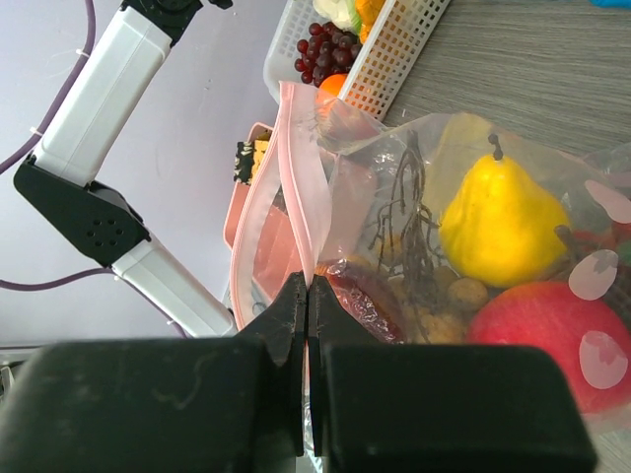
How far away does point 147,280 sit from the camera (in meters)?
0.455

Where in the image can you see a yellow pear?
(503, 222)

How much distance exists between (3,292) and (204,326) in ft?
1.456

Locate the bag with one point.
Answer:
(414, 197)

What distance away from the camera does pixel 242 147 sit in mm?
678

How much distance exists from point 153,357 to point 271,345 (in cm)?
4.6

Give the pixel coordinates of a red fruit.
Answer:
(542, 336)

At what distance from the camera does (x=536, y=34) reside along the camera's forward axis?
1.214ft

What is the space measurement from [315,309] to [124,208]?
37.0 centimetres

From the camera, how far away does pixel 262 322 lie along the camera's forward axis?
9.3cm

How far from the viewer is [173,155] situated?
28.01 inches

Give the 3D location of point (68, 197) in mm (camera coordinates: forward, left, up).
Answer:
(375, 243, 38)

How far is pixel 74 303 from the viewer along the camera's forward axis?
29.75 inches

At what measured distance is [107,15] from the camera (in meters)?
0.572

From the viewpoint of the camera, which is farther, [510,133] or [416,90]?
[416,90]

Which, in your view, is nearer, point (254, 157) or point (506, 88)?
point (506, 88)

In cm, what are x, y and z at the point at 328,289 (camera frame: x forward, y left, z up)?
(12.1, -0.4, -1.7)

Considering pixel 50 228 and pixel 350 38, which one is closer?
pixel 350 38

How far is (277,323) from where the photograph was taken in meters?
0.092

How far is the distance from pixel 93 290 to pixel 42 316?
100 mm
